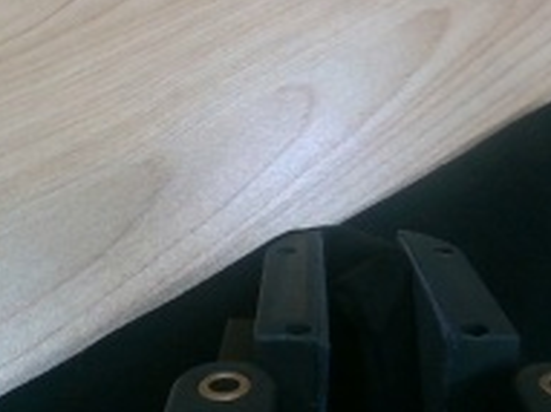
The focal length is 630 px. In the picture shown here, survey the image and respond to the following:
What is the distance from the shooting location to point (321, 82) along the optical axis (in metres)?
0.163

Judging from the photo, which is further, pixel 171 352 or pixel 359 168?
pixel 359 168

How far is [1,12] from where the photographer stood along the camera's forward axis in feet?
0.533

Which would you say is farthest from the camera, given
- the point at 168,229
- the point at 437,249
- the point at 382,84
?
the point at 382,84

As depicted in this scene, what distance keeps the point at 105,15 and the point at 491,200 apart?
0.108 meters

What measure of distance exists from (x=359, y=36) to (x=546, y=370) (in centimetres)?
12.0

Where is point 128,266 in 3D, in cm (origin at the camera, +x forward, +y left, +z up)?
(13.5, 3.1, -1.3)

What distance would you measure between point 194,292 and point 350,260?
0.037m

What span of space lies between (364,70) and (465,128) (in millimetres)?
30

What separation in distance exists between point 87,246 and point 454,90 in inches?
3.97

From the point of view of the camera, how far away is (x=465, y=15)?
0.179 metres

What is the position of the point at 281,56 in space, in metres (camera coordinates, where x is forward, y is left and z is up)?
(0.165, -0.002, 0.039)

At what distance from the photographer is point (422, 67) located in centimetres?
16.9

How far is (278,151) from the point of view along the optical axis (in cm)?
15.2

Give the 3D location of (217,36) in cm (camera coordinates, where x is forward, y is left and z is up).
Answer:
(16.6, 1.5, 4.4)

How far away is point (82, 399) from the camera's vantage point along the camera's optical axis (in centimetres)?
9.7

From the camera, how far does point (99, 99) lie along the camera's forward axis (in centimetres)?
15.4

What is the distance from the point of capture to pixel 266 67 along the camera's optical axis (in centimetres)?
16.3

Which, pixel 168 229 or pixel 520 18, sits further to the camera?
pixel 520 18

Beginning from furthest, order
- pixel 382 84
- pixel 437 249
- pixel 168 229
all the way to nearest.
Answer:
pixel 382 84, pixel 168 229, pixel 437 249

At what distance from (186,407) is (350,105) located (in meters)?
0.110

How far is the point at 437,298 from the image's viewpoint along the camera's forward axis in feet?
0.263

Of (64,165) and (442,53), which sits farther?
(442,53)
